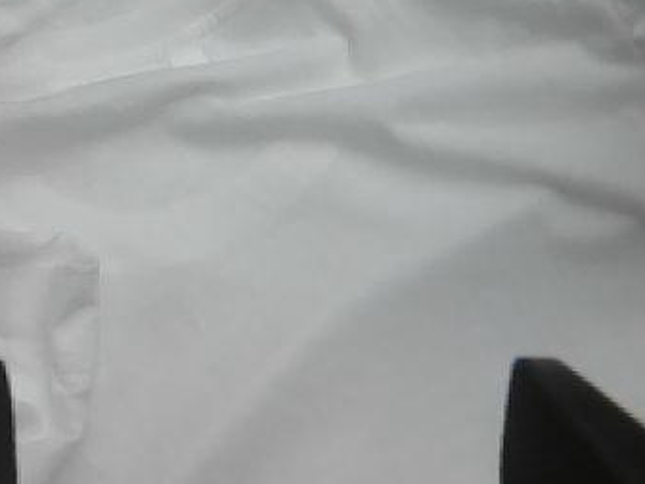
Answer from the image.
the spot at (x=188, y=106) distance from lens: 385 millimetres
distance from camera to the spot at (x=265, y=410): 369 millimetres
camera-to-spot at (x=431, y=152) distance: 409 millimetres
depth to the spot at (x=368, y=106): 404 millimetres
direct distance the spot at (x=265, y=410)–the spot at (x=163, y=228): 81 millimetres
the spot at (x=427, y=475) depth from viewpoint: 381 millimetres
distance from camera to the spot at (x=163, y=228): 373 millimetres
measured distance the spot at (x=188, y=106) to the spot at (x=368, y=106): 77 millimetres
